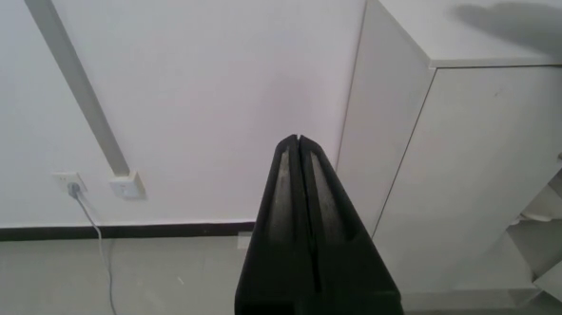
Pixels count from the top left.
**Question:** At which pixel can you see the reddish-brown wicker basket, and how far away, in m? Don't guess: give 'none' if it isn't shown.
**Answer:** none

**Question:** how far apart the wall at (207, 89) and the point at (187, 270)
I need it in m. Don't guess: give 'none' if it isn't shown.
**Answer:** 0.65 m

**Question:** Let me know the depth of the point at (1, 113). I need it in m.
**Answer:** 0.75 m

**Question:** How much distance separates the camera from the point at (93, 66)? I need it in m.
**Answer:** 0.68 m

